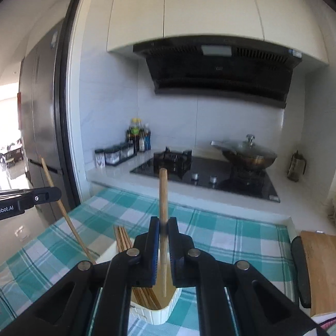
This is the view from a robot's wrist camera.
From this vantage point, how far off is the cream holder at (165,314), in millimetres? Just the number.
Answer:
179
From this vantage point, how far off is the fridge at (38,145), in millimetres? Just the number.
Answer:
891
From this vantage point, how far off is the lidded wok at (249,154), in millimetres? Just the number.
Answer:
644
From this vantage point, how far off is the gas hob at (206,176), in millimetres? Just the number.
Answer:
787
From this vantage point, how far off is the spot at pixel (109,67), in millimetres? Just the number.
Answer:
805
